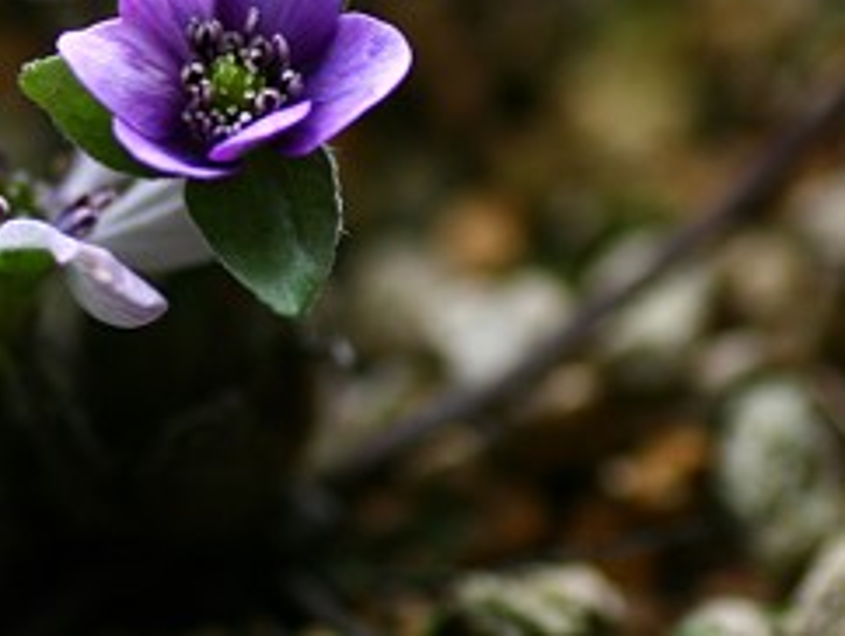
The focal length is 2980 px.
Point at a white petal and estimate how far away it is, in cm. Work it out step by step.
Location: (89, 274)
Edges: (8, 221), (158, 316)
Size in the image = √((158 - 8)² + (316 - 221)²) = 178 px
Actual size ≈ 1.1 cm
Depth = focal length · actual size / size in the image = 2980 · 1.1 / 178 = 18.4 cm
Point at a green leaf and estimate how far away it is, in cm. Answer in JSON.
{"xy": [274, 225], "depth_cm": 18.0}
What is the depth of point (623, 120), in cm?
27.2
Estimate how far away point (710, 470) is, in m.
0.231
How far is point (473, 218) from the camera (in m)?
0.263
